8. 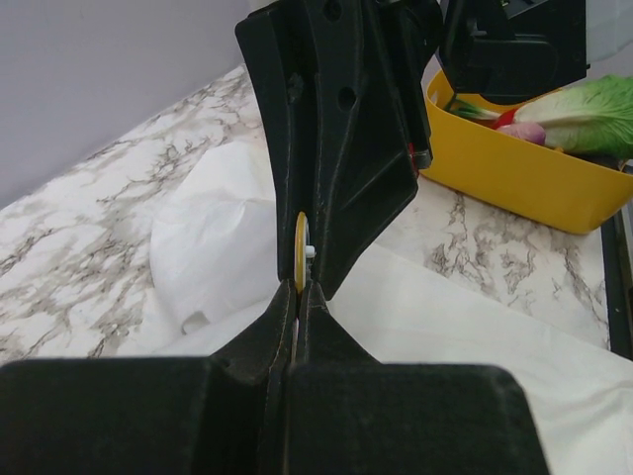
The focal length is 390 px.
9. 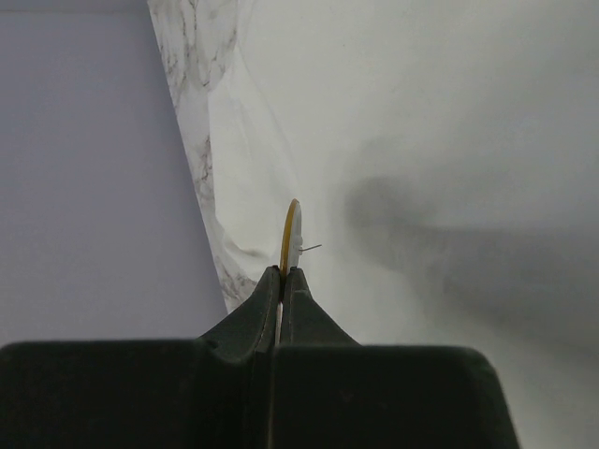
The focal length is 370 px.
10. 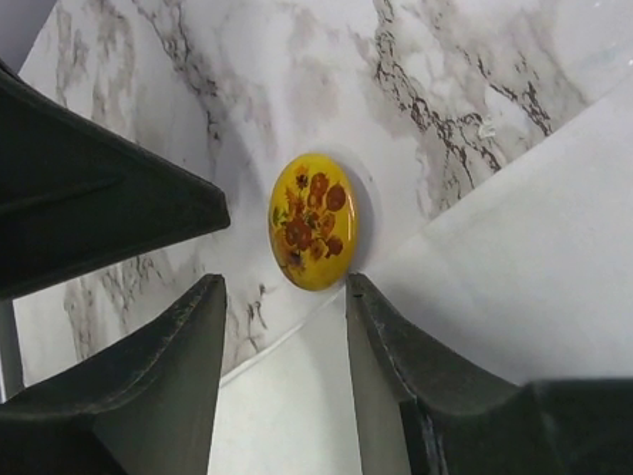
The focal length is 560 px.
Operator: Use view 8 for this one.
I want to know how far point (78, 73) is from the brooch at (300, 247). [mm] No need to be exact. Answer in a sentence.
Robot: The brooch at (300, 247) lies at a distance from point (78, 73) of about 506 millimetres.
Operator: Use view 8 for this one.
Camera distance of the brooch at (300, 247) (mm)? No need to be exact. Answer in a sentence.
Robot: The depth of the brooch at (300, 247) is 156 millimetres.
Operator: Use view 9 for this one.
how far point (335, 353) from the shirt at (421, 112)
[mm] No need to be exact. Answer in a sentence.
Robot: The vector from point (335, 353) to the shirt at (421, 112) has a length of 117 millimetres.
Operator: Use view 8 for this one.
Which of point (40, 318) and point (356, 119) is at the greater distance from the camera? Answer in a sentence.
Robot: Checking point (40, 318) against point (356, 119), the farther from the camera turns out to be point (40, 318).
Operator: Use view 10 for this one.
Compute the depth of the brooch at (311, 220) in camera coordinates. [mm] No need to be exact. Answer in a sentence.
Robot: The depth of the brooch at (311, 220) is 176 millimetres.
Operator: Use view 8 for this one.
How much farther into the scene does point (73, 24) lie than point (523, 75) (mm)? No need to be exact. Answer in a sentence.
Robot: Along the viewing axis, point (73, 24) lies beyond point (523, 75) by 242 millimetres.
